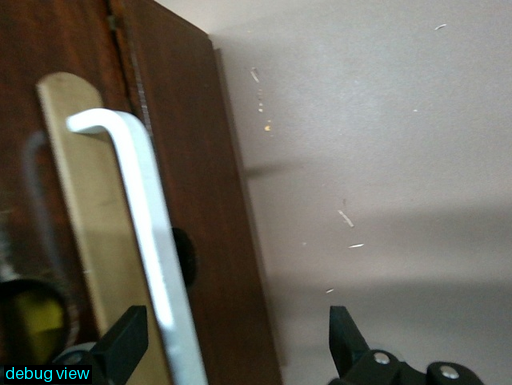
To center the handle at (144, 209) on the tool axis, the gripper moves 37 mm left and 60 mm up.
